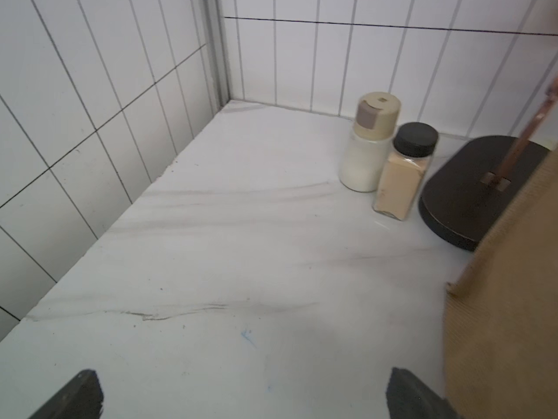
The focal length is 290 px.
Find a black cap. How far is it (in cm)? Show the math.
Location: (415, 140)
Edges: (408, 156), (422, 122)
Size in the image = √((422 - 408)² + (156 - 122)²) = 37 px
Actual size ≈ 4.1 cm
Depth = focal length · actual size / size in the image = 290 · 4.1 / 37 = 32.1 cm
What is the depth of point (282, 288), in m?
0.33
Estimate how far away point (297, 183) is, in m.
0.43
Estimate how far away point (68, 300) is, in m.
0.34
